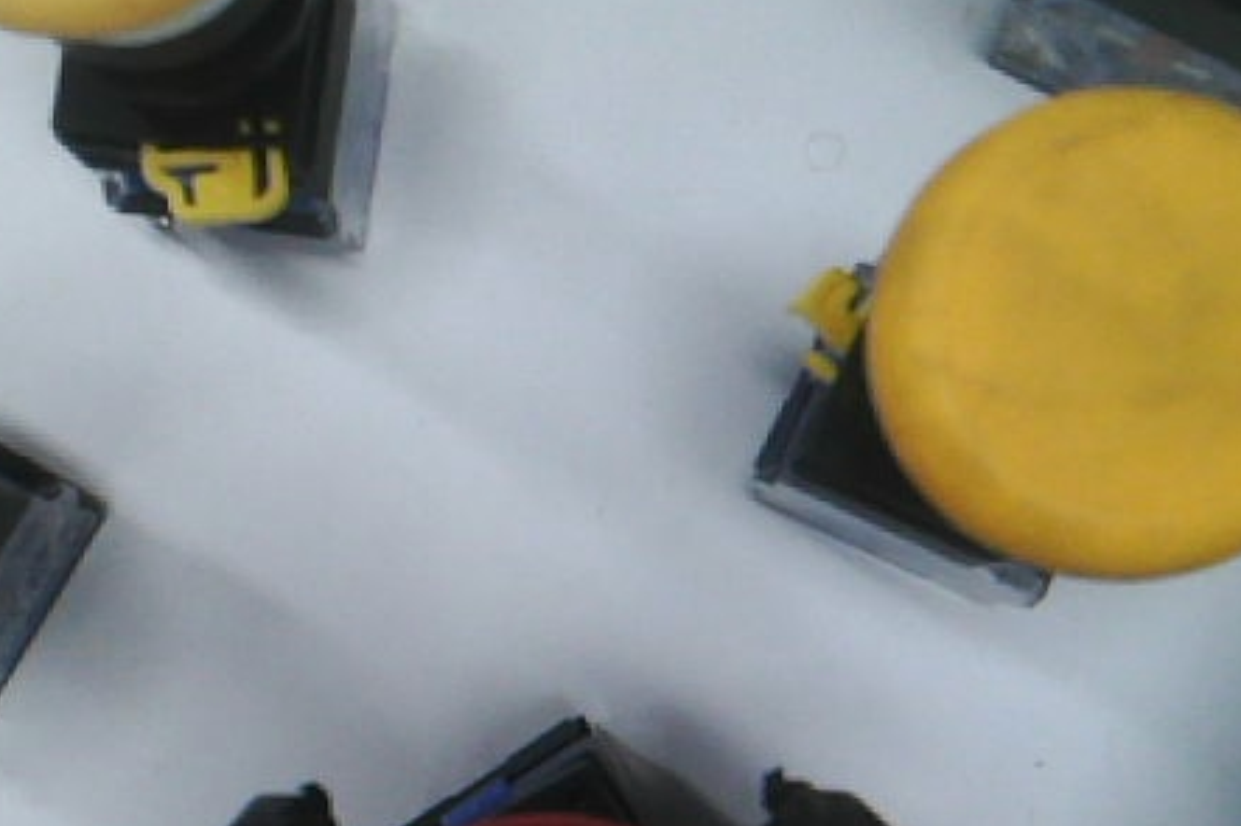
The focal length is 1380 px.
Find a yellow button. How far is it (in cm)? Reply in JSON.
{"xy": [1121, 340], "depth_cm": 10.5}
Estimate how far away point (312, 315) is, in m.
0.183
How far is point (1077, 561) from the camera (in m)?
0.107
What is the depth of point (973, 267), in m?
0.106
